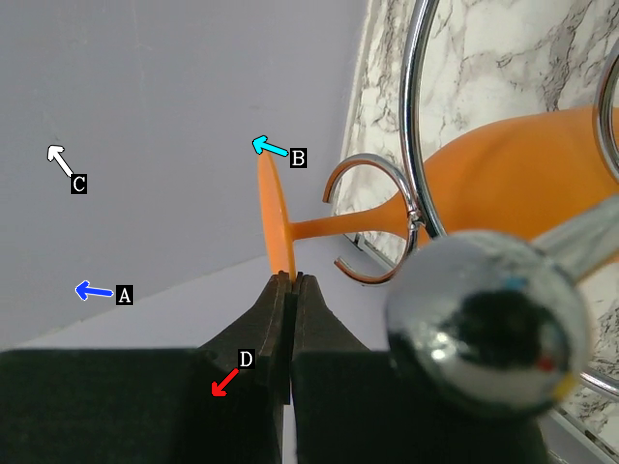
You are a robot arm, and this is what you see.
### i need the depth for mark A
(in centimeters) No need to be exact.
40

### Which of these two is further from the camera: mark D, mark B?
mark B

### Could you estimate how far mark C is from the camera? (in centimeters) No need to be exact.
31

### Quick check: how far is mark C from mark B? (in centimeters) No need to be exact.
20

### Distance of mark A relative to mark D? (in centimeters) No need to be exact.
43

